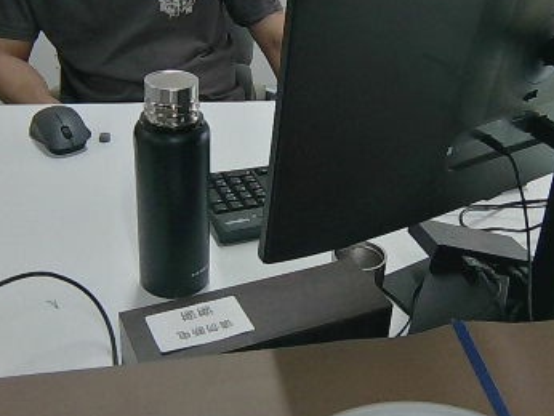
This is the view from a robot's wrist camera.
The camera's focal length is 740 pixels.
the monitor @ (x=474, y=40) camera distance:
573 millimetres.
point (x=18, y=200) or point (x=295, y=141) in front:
Point (x=295, y=141).
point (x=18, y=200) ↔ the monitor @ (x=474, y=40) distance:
588 millimetres.
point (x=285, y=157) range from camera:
541 millimetres.
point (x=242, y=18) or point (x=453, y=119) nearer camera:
Point (x=453, y=119).
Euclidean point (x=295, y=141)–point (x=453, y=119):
158 millimetres.
